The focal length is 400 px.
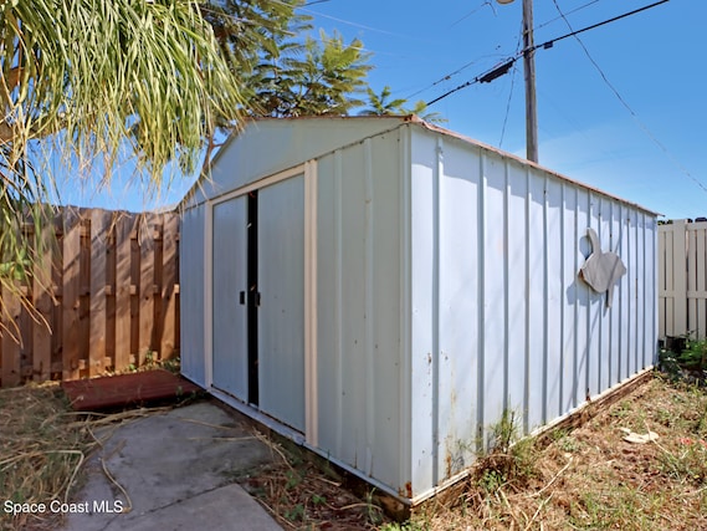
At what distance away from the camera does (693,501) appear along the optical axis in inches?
90.3

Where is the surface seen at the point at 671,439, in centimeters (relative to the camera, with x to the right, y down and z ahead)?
(244, 133, 312)

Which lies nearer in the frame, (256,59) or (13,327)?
(13,327)

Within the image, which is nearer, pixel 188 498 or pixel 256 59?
pixel 188 498

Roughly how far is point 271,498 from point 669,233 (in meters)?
6.51

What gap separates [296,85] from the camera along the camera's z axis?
5.90 m

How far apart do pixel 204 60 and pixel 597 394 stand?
3.91 m

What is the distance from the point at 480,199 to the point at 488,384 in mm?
1110

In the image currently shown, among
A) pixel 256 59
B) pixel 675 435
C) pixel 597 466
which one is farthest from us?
pixel 256 59

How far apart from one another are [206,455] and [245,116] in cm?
246

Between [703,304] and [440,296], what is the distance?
218 inches

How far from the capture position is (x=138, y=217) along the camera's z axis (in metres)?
5.00

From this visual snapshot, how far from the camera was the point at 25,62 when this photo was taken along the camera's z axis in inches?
61.9

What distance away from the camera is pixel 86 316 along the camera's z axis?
4677 millimetres

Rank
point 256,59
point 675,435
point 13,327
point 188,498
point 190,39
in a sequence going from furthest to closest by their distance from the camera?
point 256,59 → point 13,327 → point 675,435 → point 188,498 → point 190,39

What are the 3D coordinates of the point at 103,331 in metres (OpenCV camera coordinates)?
(-2.92, 0.77, 4.72)

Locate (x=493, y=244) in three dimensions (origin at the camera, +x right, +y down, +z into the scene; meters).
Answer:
(0.87, -0.13, 2.51)

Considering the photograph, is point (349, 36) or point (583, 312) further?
point (349, 36)

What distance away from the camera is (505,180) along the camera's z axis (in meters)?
2.61

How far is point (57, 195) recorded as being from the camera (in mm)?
1822

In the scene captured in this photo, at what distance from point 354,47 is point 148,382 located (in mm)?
4919

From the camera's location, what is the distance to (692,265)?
5686 mm

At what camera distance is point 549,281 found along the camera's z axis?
117 inches
